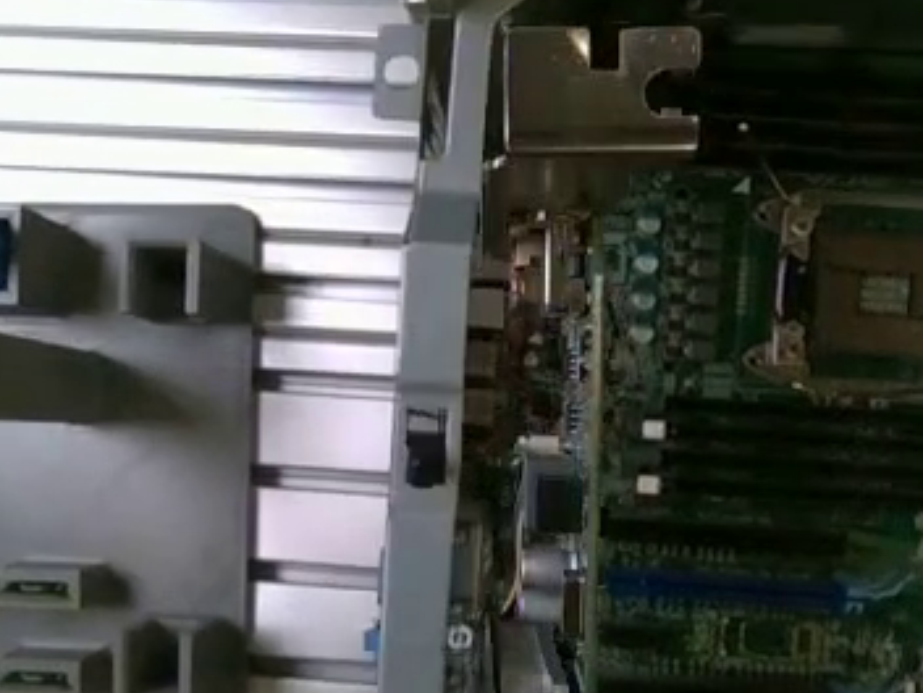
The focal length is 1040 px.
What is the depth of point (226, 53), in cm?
42.8
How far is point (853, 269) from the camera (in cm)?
38.9
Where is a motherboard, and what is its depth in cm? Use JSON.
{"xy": [913, 439], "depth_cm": 38.9}
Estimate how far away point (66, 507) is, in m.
0.428
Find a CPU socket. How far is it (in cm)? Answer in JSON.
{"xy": [884, 279], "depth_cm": 38.8}
